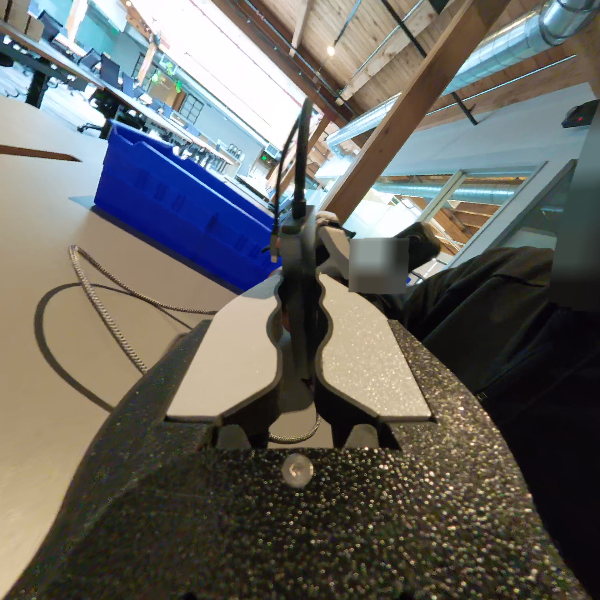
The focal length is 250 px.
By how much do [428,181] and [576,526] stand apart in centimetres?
466.3

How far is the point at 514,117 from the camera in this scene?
2631mm

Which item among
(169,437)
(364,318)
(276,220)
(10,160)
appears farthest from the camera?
(10,160)

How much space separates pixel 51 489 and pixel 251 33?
689.5 cm

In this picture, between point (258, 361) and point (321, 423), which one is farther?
point (321, 423)

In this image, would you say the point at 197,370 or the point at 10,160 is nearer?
the point at 197,370

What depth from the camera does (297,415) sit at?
23.7 cm

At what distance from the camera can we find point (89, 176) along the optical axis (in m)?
0.388

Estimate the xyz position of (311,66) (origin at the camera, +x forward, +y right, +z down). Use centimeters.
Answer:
(497.7, 21.9, -462.5)

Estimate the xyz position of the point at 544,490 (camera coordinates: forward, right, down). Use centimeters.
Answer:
(20.8, 20.3, 15.8)

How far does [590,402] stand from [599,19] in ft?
8.960

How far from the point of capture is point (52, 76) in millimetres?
1880

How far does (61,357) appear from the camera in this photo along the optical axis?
0.490 ft

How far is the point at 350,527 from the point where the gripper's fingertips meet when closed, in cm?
11.2

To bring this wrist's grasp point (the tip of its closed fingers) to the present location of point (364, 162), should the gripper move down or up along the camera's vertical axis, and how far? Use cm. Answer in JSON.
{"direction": "up", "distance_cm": 89.6}

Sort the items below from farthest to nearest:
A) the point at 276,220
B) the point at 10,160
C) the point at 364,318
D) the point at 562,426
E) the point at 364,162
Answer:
the point at 364,162 > the point at 10,160 > the point at 562,426 > the point at 276,220 > the point at 364,318

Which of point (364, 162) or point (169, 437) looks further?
point (364, 162)

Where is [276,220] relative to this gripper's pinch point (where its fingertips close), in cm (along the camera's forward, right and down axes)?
(1.1, -1.4, -3.9)

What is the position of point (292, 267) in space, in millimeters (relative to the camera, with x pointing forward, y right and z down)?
(113, -4, -14)

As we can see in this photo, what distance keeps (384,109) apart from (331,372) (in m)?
4.332

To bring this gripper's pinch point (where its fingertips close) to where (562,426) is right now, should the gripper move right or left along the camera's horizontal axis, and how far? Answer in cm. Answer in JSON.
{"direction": "right", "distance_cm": 22.7}

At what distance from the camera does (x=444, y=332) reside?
36.8 centimetres

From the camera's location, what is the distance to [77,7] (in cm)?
414.8

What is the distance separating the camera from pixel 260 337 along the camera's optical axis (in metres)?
0.088

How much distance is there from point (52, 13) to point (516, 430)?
737.2 centimetres

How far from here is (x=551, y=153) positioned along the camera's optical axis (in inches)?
81.62

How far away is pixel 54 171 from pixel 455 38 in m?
2.143
